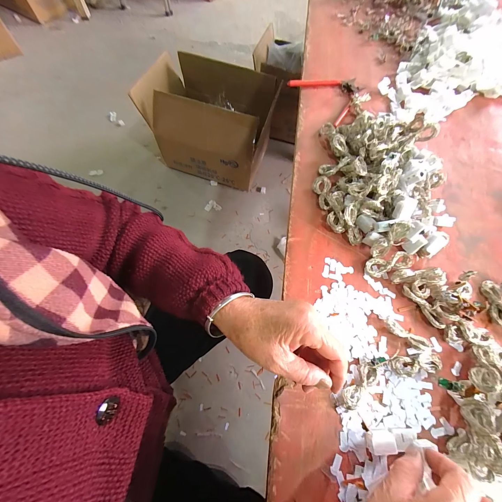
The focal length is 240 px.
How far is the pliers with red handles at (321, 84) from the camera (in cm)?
44.6
